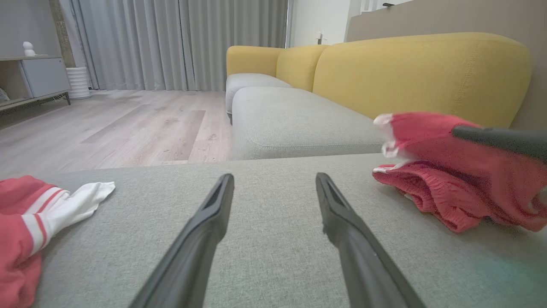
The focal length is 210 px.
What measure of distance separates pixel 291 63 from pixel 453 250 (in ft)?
6.966

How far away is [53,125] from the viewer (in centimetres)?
157.0

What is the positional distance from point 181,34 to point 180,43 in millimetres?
126

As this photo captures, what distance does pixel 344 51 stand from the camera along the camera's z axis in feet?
3.914

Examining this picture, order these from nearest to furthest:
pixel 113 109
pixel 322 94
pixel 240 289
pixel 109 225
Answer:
pixel 240 289, pixel 109 225, pixel 322 94, pixel 113 109

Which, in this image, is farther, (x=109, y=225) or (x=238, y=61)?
(x=238, y=61)

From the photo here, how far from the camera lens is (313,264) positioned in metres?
0.192

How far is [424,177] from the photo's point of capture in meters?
0.242

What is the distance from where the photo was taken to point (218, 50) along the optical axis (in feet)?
10.381

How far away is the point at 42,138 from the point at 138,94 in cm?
166.3

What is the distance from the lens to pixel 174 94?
294.9 cm

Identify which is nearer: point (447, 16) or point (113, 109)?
point (447, 16)

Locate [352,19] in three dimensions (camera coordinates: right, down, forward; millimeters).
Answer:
(607, -1116, 1583)

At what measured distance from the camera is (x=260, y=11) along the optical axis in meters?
3.061

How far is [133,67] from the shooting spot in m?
3.016

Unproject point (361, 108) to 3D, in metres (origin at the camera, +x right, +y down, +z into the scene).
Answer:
(0.425, -0.265, 1.011)

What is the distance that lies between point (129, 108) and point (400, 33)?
8.045 feet
